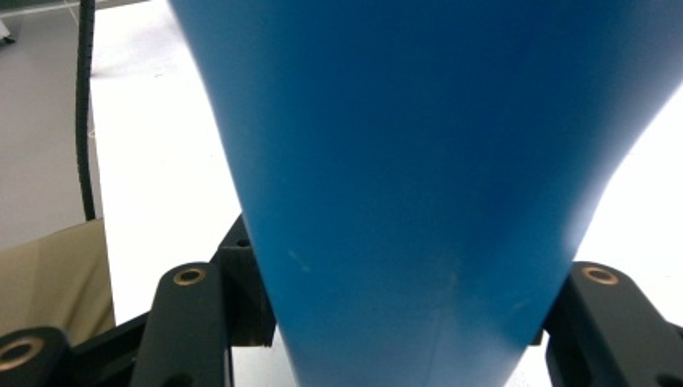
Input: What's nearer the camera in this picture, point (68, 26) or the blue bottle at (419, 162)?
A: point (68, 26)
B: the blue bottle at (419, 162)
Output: B
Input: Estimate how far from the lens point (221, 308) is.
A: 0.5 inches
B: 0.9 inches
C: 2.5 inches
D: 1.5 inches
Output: C
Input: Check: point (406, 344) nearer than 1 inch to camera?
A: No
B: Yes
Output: A
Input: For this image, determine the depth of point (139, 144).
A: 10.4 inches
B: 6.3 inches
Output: A
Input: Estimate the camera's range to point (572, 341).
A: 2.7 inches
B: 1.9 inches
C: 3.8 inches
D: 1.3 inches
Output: A
